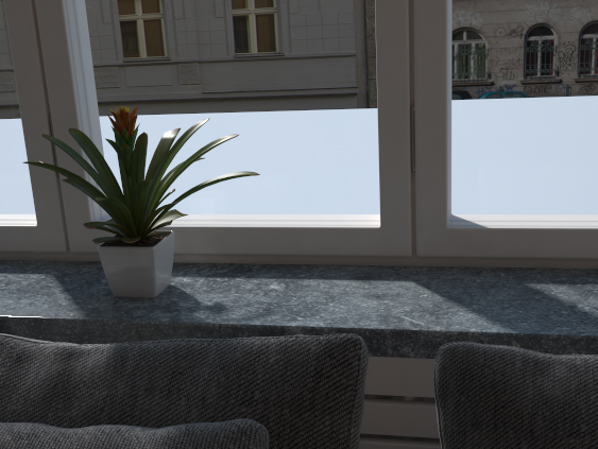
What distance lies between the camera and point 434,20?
5.25 ft

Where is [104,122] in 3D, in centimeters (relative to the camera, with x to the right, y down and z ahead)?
(-1199, -625, 5823)

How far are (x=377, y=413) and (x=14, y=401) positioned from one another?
21.9 inches

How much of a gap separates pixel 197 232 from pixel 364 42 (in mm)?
55196

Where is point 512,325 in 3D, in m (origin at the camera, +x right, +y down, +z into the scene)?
(0.32, 0.15, 1.41)

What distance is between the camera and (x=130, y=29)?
58.4 m

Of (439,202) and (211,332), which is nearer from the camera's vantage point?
(211,332)

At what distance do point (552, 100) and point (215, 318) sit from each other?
54.0 m

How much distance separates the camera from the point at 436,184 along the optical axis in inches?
65.7

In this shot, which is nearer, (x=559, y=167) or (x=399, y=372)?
(x=399, y=372)

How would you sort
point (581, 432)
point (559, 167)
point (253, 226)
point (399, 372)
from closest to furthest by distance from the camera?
1. point (581, 432)
2. point (399, 372)
3. point (253, 226)
4. point (559, 167)

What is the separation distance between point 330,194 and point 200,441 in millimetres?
46722

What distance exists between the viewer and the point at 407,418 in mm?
1454

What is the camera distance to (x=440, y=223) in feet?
5.53

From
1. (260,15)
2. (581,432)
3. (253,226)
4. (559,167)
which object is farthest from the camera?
(260,15)

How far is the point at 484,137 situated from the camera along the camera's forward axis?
49999 millimetres

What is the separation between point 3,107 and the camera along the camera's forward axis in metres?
59.8

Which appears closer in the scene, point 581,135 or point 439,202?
point 439,202

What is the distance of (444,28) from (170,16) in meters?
58.2

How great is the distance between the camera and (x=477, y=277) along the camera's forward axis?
1.64 m

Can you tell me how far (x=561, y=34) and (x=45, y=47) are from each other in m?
54.3

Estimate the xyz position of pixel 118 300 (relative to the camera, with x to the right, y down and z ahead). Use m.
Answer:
(-0.31, 0.13, 1.62)

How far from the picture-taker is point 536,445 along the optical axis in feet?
3.55
